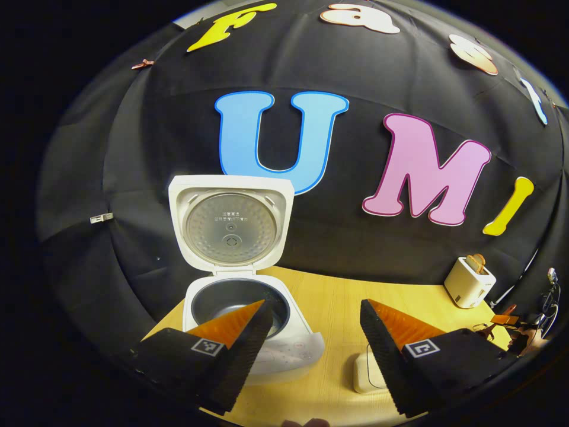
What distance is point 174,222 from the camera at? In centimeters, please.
32.9 centimeters

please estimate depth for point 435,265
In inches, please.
20.2 inches

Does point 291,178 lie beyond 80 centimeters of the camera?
No

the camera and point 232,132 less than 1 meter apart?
Yes

